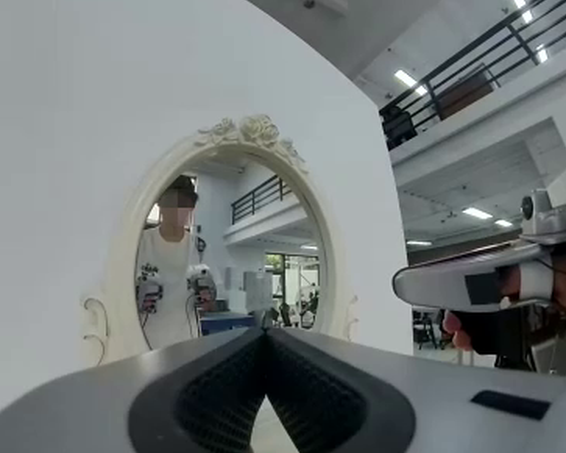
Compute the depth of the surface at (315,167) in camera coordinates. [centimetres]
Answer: 67.3 cm
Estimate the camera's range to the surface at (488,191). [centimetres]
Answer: 362.1 cm
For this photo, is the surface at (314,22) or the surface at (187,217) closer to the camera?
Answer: the surface at (187,217)
